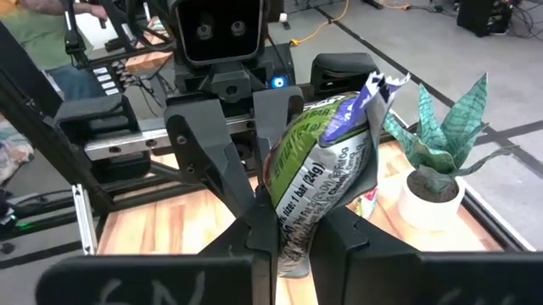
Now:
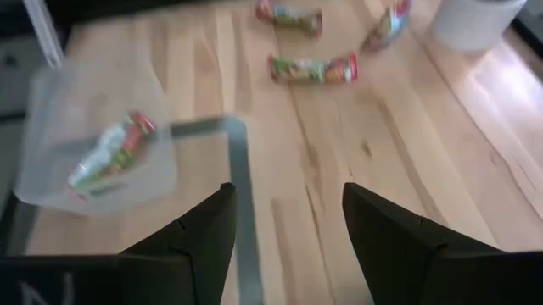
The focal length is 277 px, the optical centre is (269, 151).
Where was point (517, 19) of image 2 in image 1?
[464, 199]
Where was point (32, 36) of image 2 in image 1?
[75, 222]
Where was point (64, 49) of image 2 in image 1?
[99, 235]
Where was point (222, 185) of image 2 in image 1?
on the gripper
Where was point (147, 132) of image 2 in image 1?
out of view
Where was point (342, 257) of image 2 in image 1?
out of view
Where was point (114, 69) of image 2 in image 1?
hidden
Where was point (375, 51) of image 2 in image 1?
hidden
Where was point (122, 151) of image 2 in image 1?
out of view
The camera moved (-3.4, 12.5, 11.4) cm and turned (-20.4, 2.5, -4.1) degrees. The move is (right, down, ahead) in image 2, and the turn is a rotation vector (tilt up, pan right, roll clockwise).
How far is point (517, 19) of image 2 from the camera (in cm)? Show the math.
In image 1: (464, 199)
Lens distortion: small
Without the rotation = (464, 199) rotated by (20.4, -2.5, 4.1) degrees = (445, 113)
Disparity in y = 113 − 19 = 94 px
Pixels from centre = 113 − 151 = -38 px
Depth = (focal length × move down − pixels from centre × move ahead) / disparity = (277 × 12.5 − (-38) × 11.4) / 94 = (3462.5 − (-433.2)) / 94 = 3895.7 / 94 = 41.4 cm
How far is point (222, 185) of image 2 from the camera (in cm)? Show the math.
In image 1: it moves with the camera, so can't triangulate
Depth by eye ≈ 10.7 cm
